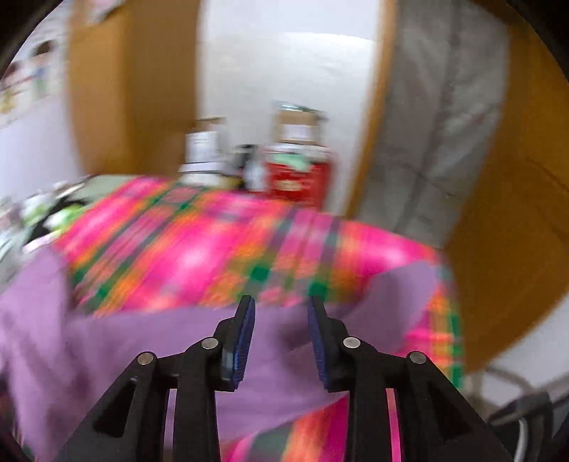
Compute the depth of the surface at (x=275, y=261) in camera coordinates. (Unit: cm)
28.8
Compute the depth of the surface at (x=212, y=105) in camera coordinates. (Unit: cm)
106.6
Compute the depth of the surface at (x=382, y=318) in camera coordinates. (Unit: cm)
21.8
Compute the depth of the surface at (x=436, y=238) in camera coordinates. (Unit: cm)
135.4
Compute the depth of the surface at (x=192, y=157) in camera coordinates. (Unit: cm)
114.6
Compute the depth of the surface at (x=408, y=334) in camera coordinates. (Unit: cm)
21.6
